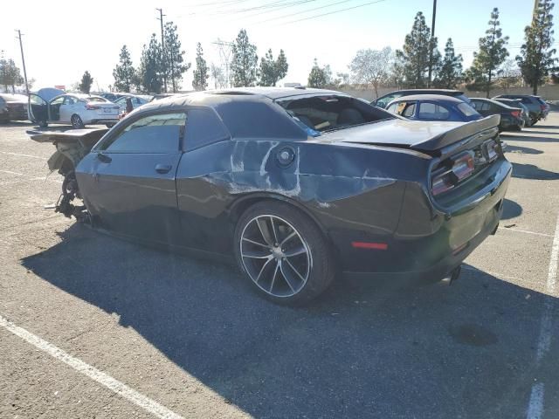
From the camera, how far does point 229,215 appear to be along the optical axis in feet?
11.7

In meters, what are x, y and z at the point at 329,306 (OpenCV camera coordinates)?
(0.39, 0.76, 3.45)

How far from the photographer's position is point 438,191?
9.29ft

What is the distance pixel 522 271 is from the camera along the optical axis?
4.04 metres

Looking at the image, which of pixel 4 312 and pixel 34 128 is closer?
pixel 4 312

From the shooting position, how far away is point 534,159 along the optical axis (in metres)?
11.0

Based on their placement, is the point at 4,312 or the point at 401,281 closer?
the point at 401,281

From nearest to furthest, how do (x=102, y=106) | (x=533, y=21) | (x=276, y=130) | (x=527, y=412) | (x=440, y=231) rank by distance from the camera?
(x=527, y=412), (x=440, y=231), (x=276, y=130), (x=102, y=106), (x=533, y=21)

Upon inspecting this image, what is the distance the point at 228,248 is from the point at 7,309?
1.82m

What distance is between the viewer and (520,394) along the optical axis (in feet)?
7.95

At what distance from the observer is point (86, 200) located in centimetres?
487

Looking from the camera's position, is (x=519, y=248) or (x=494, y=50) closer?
(x=519, y=248)

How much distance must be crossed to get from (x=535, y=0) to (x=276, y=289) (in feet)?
199

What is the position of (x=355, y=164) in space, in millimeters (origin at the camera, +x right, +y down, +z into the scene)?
(491, -292, 2873)

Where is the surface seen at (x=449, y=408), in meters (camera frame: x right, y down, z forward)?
(0.90, 1.05, 2.34)

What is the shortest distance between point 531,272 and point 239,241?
2.67m

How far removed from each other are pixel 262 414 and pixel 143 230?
2436mm

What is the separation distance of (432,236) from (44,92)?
22.2 m

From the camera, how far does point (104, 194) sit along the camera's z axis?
454 cm

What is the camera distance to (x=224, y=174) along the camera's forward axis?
3.47 metres

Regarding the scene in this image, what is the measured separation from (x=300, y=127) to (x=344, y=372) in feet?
5.63

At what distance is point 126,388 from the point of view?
2568 mm

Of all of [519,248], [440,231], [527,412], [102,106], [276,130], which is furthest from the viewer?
[102,106]
